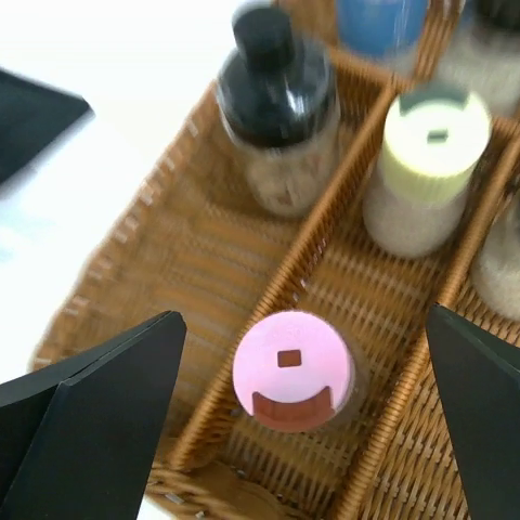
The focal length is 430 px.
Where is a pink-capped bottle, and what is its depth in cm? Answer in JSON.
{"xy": [300, 379], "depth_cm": 16.3}
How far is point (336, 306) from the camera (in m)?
0.282
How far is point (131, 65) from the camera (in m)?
0.360
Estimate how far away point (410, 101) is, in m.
0.197
